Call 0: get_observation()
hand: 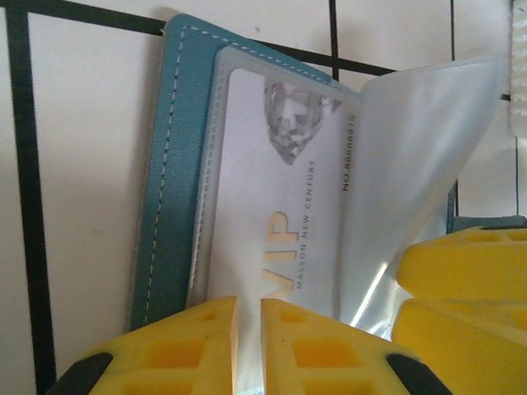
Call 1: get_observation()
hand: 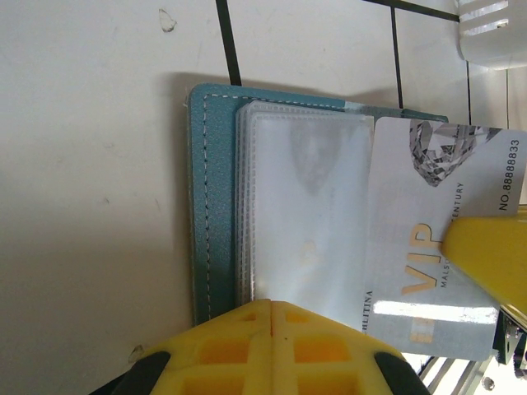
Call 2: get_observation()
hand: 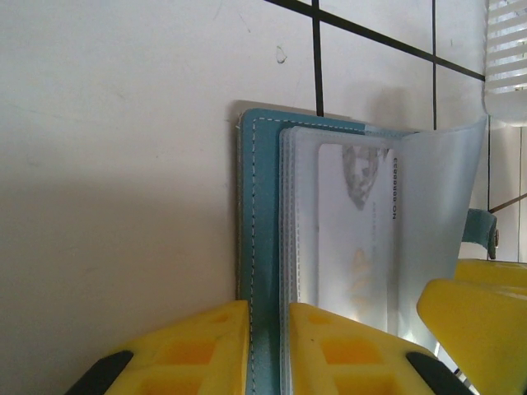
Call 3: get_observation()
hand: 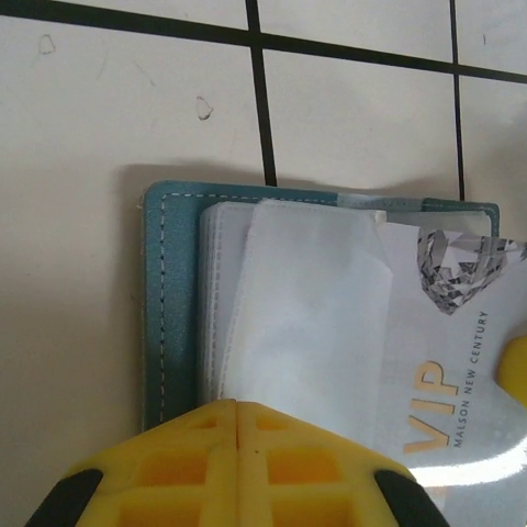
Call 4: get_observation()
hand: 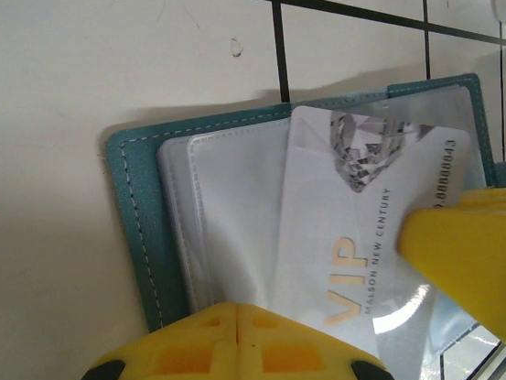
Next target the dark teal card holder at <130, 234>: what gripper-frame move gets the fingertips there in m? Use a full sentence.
The end effector reaches the dark teal card holder at <130, 234> with its fingertips after moving 0.025 m to the left, 0.024 m up and 0.005 m forward.
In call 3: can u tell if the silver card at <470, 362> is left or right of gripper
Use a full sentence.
To bring the tool in line with the silver card at <470, 362>, nudge it right.
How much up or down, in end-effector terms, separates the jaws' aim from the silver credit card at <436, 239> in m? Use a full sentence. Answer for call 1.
In the gripper frame, the vertical correction needed to align with the silver credit card at <436, 239> is 0.007 m up.
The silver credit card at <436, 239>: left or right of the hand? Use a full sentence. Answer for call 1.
The lateral correction needed for the silver credit card at <436, 239> is to the right.
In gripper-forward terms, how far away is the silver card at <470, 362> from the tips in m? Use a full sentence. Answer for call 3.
The along-axis distance from the fingertips to the silver card at <470, 362> works out to 0.027 m.
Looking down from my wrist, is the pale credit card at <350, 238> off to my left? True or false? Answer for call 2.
false
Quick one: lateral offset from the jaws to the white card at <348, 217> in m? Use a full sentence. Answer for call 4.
Measured sideways from the fingers, the position of the white card at <348, 217> is 0.035 m to the right.
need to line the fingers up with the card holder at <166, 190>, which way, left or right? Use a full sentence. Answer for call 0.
Relative to the end effector, the card holder at <166, 190> falls on the left.
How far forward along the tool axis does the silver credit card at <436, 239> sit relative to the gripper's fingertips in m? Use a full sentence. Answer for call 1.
Depth-wise, along the approach, the silver credit card at <436, 239> lies in front of the fingers by 0.031 m.
